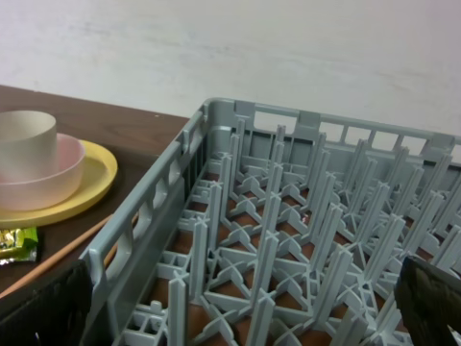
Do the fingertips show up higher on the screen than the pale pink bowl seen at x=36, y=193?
No.

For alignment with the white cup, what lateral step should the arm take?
With respect to the gripper tips, the lateral displacement of the white cup is 22.4 centimeters to the left.

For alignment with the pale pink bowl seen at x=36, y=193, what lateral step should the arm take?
With respect to the gripper tips, the lateral displacement of the pale pink bowl is 21.3 centimeters to the left.

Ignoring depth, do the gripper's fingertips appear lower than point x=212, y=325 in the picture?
No.

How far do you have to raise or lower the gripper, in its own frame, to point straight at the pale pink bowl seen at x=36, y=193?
For the arm to point straight at the pale pink bowl seen at x=36, y=193, its up/down shift in the end effector's frame is 8.5 centimeters down.

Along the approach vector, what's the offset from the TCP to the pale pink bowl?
The gripper's remaining advance to be level with the pale pink bowl is 21.3 centimeters.

